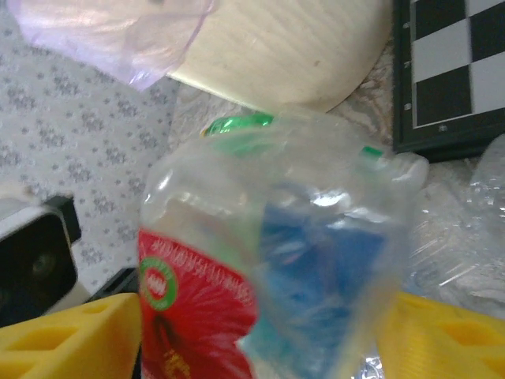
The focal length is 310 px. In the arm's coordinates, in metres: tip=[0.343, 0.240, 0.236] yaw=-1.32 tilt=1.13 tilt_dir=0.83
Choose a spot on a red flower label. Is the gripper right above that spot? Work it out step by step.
Red flower label: pixel (199, 305)
Where the gripper would land: (461, 313)
Offset right in the picture ≈ 0.014 m (measured in the arm's xy plane; from this camera angle, the point appears left of the landing spot)
Offset up in the picture ≈ -0.002 m
Picture right, in the arm's axes = (cos(yaw), sin(yaw)) = (cos(-1.32), sin(-1.32)) = (0.248, -0.969)
Picture up, in the arm's axes = (-sin(yaw), cos(yaw)) = (0.969, 0.248)
Move = offset right · picture right + offset up · picture up = 0.014 · (0.248, -0.969) + (-0.002) · (0.969, 0.248) = (0.002, -0.014) m
New position = tip + move = (0.343, 0.240) + (0.002, -0.014) = (0.345, 0.226) m
Length of the move = √(0.002² + (-0.014)²) = 0.014 m
Lined up (within 0.02 m)? 0.014 < 0.02, so yes
